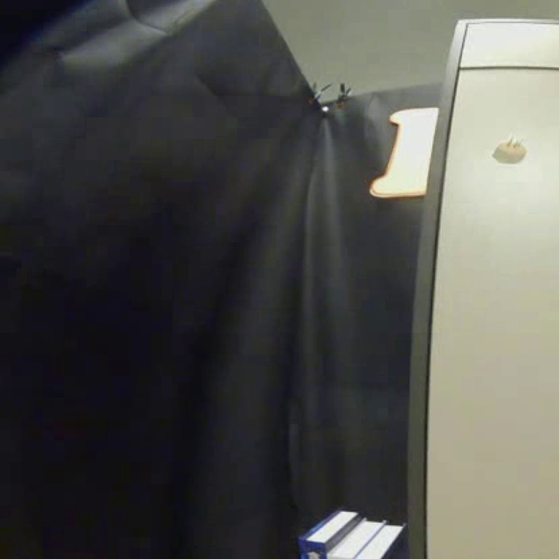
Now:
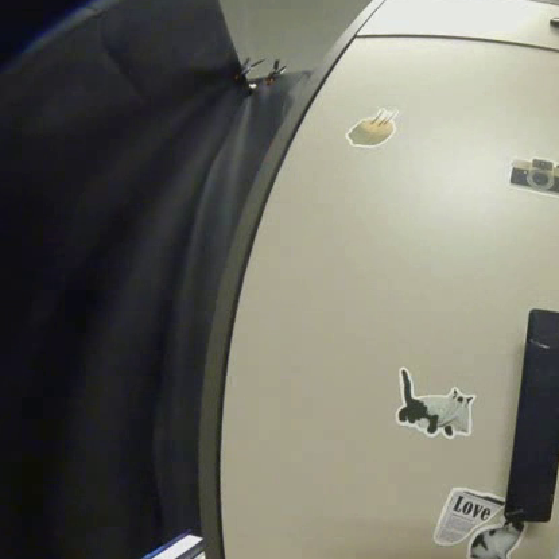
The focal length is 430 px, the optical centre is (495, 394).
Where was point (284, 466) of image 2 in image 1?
[485, 410]
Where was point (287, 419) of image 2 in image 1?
[486, 373]
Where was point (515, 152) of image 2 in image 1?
out of view
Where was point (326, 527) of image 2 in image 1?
[519, 456]
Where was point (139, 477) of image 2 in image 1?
[277, 467]
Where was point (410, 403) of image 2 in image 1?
out of view
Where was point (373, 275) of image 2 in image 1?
[540, 263]
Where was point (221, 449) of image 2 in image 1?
[427, 402]
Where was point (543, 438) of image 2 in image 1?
out of view
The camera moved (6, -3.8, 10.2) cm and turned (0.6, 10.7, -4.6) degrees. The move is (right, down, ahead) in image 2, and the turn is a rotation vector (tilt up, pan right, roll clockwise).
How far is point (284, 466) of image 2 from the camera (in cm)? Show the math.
In image 1: (485, 410)
Lens distortion: too large to triangulate
Depth by eye ≈ 25.7 cm
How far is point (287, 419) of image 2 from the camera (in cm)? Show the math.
In image 1: (486, 373)
Lens distortion: too large to triangulate
Depth by eye ≈ 25.6 cm
